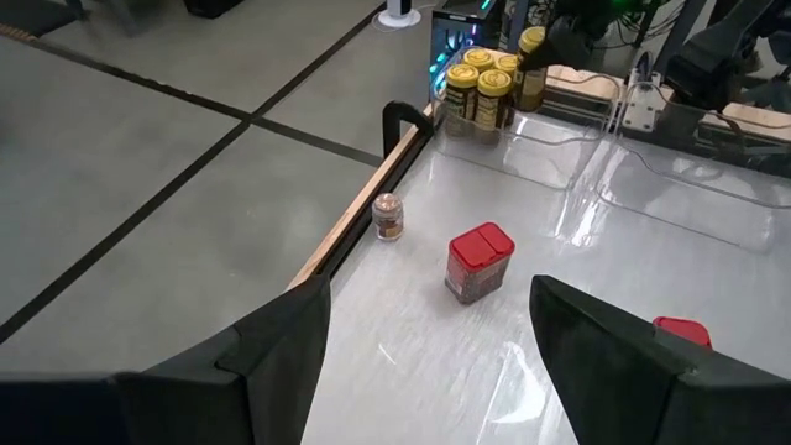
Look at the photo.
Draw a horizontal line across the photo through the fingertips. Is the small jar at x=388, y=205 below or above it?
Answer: above
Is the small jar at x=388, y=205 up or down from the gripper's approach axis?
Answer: down
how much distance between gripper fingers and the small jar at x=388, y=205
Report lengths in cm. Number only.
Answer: 40.8
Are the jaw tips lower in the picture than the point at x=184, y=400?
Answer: no
